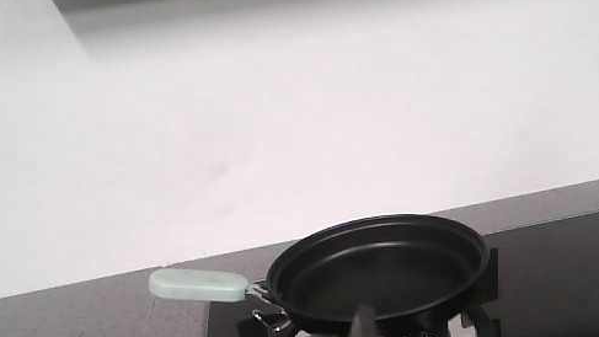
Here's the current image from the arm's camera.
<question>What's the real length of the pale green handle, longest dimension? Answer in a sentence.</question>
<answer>Based on the photo, the length of the pale green handle is estimated at 6.6 cm.</answer>
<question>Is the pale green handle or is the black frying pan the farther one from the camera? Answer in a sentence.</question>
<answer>Of the pale green handle and the black frying pan, the one sitting further away is the black frying pan.</answer>
